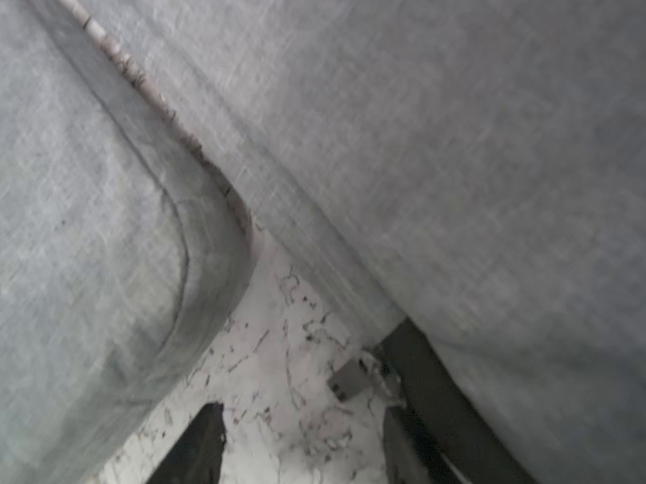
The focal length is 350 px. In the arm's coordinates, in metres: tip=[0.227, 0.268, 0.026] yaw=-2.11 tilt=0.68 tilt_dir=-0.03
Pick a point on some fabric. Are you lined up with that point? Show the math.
Fabric: pixel (34, 251)
Spot straight below the gripper: (328, 415)
Offset right in the picture ≈ -0.073 m
Offset up in the picture ≈ 0.046 m
Picture right, in the arm's axes = (cos(yaw), sin(yaw)) = (cos(-2.11), sin(-2.11)) = (-0.513, -0.858)
Picture up, in the arm's axes = (-sin(yaw), cos(yaw)) = (0.858, -0.513)
Move = offset right × picture right + offset up × picture up = -0.073 × (-0.513, -0.858) + 0.046 × (0.858, -0.513) = (0.077, 0.039) m
Goal = tip + move = (0.227, 0.268) + (0.077, 0.039) = (0.304, 0.307) m
Distance to move = √(0.077² + 0.039²) = 0.086 m
Lined up (within 0.02 m)? 0.086 ≥ 0.02, so no
